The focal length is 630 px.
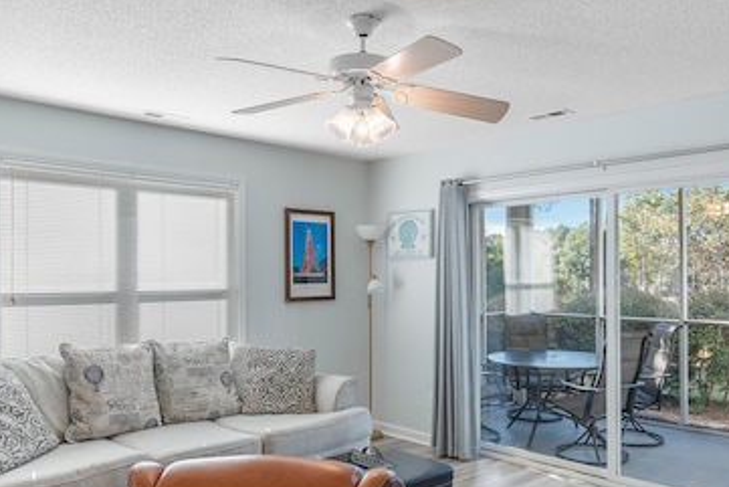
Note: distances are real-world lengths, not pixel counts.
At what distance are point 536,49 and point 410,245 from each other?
2552mm

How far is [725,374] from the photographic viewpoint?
3576 millimetres

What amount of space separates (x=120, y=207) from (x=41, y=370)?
118 centimetres

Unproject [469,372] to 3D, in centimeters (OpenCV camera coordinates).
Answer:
(80, 99, 469)

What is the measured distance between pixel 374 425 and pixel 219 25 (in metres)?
3.78

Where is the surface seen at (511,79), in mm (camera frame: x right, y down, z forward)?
(785, -853, 3376)

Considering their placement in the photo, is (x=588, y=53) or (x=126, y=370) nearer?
(x=588, y=53)

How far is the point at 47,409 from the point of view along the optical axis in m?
3.52

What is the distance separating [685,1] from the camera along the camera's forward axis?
241cm

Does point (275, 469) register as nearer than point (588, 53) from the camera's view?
Yes

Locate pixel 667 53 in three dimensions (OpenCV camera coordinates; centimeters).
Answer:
(142, -88, 296)

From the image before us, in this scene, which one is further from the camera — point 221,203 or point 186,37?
point 221,203

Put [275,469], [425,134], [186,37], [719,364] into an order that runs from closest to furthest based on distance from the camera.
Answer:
[275,469] → [186,37] → [719,364] → [425,134]

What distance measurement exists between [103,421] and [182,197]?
1.69 meters

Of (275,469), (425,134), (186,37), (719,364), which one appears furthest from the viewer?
(425,134)

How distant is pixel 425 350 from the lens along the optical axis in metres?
5.14

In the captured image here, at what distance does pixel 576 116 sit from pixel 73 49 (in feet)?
9.53

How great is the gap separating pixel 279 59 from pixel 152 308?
209 cm

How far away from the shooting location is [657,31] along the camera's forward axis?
8.87 ft

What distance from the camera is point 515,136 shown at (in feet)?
15.1

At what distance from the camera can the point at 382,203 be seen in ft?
18.4

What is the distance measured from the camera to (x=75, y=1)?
252 centimetres

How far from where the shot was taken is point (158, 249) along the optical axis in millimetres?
4444
